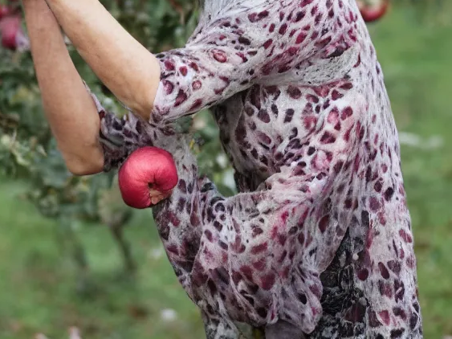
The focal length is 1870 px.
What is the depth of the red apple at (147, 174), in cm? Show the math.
Endpoints: (147, 146), (147, 207)
Physical size ~ 8.4 cm
Size in the image = 207 - 146 = 61 px
Distance = focal length * physical size / size in the image = 1870 * 8.4 / 61 = 257.5 cm
